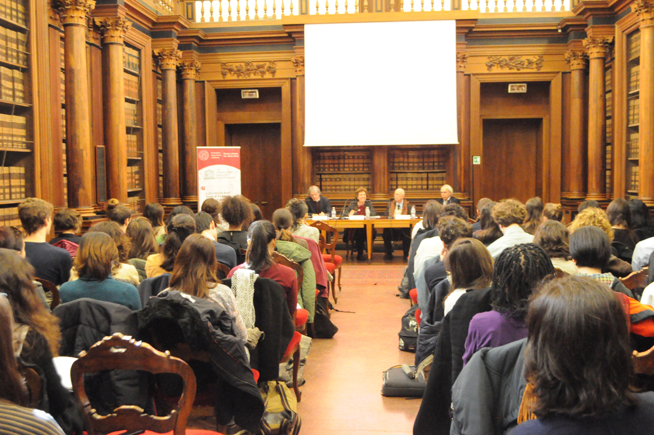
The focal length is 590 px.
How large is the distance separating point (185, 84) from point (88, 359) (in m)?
9.01

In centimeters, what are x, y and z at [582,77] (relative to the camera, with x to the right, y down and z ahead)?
(427, -233, 980)

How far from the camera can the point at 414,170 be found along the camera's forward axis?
10.7 meters

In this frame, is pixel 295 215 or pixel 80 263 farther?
pixel 295 215

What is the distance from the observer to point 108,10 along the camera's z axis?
24.6 ft

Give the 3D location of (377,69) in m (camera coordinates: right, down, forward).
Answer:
(0.86, -2.55, 10.09)

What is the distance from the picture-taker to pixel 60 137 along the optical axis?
6559 mm

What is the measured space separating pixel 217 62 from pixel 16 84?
5081mm

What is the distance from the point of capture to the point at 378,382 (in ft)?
13.2

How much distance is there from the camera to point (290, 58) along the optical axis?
1045 centimetres

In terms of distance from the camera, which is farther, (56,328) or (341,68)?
(341,68)

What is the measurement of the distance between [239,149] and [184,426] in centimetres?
734

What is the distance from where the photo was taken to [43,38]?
241 inches

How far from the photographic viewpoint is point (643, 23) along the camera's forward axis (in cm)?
755

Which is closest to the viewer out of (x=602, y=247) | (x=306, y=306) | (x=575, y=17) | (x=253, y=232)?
(x=602, y=247)

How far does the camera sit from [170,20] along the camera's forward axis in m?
9.20

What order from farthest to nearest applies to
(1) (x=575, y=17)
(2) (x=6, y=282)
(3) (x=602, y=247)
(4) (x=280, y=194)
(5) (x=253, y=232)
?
(4) (x=280, y=194)
(1) (x=575, y=17)
(5) (x=253, y=232)
(3) (x=602, y=247)
(2) (x=6, y=282)

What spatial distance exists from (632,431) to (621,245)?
12.6 ft

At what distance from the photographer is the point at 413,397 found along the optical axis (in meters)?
3.74

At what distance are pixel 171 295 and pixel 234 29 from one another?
29.1ft

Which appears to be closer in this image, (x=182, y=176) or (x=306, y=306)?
(x=306, y=306)

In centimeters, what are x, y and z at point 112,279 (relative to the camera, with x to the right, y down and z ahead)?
(-101, 29, 278)

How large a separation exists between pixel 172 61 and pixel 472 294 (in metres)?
8.39
